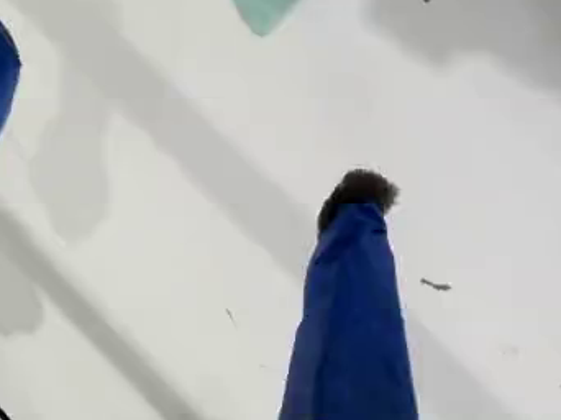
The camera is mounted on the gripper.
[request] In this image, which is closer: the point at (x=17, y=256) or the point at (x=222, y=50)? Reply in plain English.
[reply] The point at (x=222, y=50) sits closer.
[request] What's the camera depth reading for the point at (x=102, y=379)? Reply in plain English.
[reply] Approximately 17.0 inches.
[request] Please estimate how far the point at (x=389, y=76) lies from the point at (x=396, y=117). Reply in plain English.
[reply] Looks like 0.5 inches.
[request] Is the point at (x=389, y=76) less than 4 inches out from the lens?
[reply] Nope
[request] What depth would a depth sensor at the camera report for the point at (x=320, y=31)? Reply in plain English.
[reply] About 10.0 inches.
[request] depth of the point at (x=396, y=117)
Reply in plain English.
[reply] Approximately 10.0 inches.
